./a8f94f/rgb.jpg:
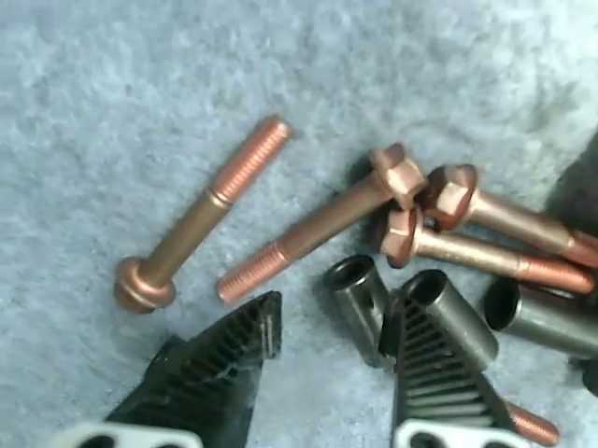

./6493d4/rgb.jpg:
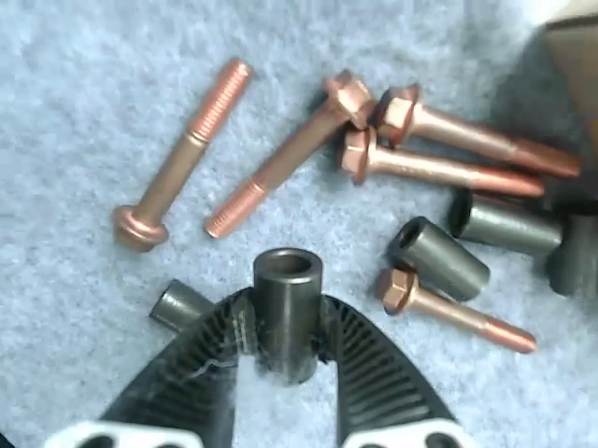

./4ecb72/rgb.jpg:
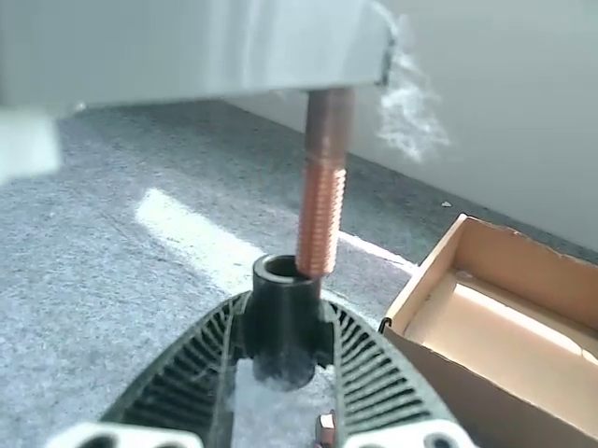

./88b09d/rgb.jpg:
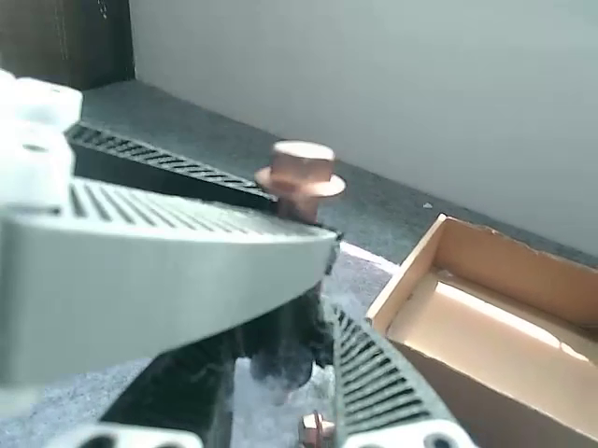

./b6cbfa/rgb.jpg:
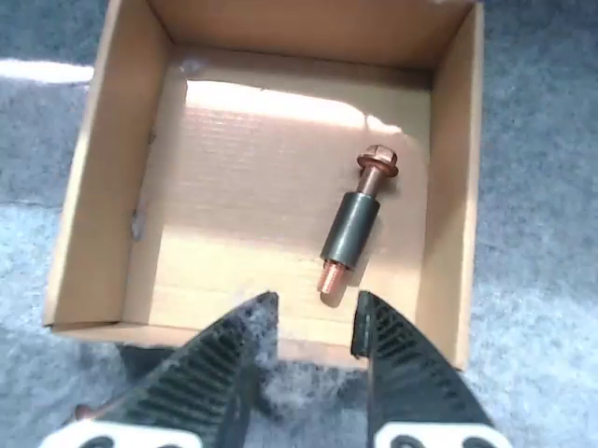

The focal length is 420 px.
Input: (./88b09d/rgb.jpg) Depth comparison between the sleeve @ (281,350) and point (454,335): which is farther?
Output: Point (454,335).
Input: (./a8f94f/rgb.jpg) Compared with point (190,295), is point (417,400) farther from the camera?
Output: No.
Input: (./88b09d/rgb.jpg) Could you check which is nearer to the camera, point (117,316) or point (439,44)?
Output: Point (117,316).
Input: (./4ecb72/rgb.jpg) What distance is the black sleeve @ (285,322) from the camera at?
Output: 10.6 centimeters.
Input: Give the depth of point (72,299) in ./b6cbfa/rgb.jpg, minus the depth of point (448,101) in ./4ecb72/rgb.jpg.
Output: -29.1 centimeters.
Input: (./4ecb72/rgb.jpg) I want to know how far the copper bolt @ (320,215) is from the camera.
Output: 9.8 centimeters.
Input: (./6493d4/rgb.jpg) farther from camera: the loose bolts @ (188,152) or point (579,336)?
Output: Point (579,336).
